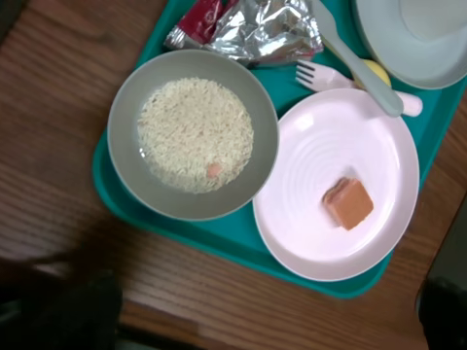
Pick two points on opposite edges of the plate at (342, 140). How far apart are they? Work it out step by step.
True span ~ 18.5 cm
Edges: (308, 278), (369, 96)
Apparent span = sqrt((369 - 308)**2 + (278 - 96)**2) = 192 px
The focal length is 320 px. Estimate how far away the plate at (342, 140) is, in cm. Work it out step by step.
Depth = focal length * true span / apparent span = 320 * 18.5 / 192 = 30.8 cm
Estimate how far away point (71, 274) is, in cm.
25.0
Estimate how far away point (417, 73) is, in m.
0.338
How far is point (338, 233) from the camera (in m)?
0.328
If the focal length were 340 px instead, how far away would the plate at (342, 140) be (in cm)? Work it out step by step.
Depth = focal length * true span / apparent span = 340 * 18.5 / 192 = 32.8 cm
